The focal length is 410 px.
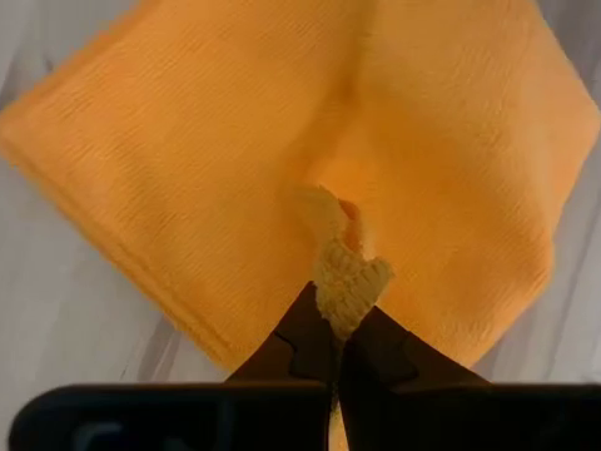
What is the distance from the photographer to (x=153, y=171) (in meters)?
0.152

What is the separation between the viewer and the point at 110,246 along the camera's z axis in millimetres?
150

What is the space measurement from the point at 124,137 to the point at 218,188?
39mm

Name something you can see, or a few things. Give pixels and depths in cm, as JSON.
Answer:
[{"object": "towel", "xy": [343, 278], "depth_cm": 8.9}]

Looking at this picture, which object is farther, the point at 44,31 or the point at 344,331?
the point at 44,31

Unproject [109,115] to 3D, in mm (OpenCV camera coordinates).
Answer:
(-70, -40, 149)

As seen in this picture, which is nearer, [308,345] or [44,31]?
[308,345]

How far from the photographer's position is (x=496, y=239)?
154 millimetres

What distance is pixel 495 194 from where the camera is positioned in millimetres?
152

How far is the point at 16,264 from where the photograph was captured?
0.506 ft

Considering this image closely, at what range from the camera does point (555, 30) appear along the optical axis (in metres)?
0.184

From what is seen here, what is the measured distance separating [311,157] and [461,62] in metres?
0.066

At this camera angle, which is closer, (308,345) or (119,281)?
(308,345)

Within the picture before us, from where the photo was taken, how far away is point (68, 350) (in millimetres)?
158

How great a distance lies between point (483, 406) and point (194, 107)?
0.145 metres

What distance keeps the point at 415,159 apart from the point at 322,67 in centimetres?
5.2

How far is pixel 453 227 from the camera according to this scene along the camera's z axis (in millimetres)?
158

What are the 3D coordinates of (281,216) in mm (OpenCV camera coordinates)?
(-8, -4, 160)
